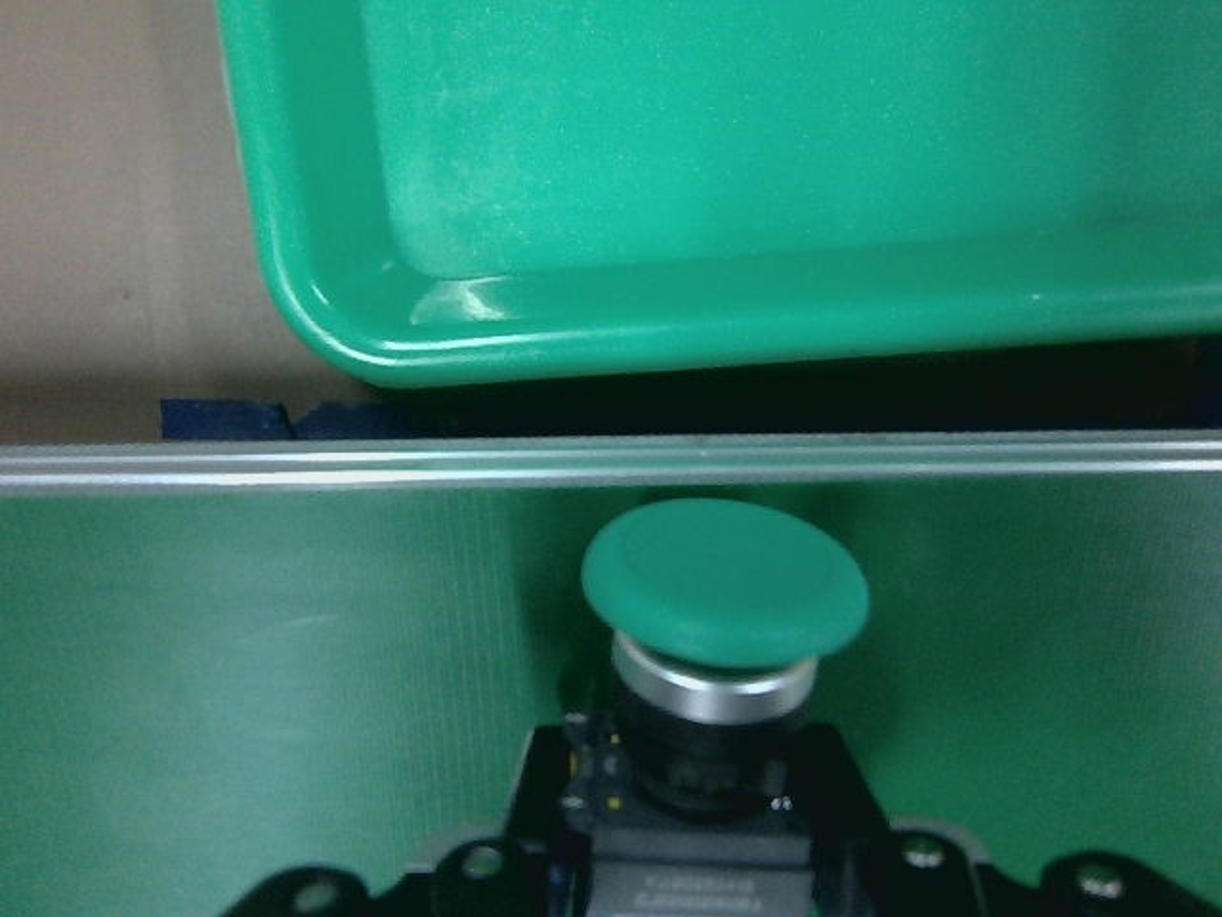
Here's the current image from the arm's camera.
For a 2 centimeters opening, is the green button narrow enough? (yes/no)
no
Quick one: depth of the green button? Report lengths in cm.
12.4 centimeters
